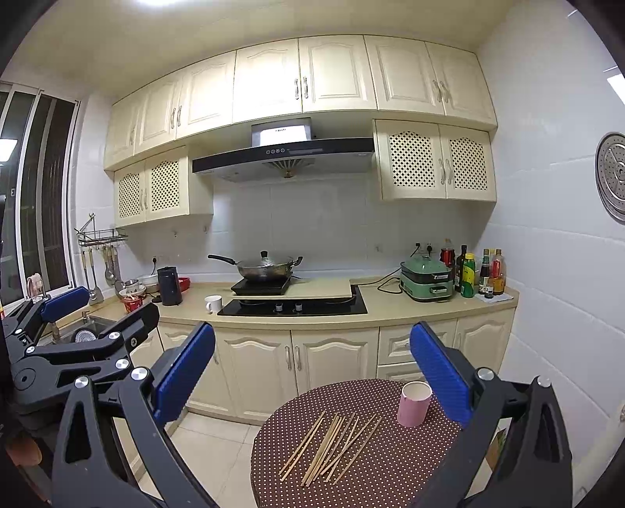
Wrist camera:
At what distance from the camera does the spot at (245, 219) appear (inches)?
60.8 in.

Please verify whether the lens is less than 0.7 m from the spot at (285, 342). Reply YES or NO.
NO.

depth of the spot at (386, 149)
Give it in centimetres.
110.4 cm.

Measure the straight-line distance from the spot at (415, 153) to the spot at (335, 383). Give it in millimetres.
1122 mm.

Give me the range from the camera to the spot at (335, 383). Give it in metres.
0.705 m.

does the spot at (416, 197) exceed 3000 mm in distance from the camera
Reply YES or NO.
NO.

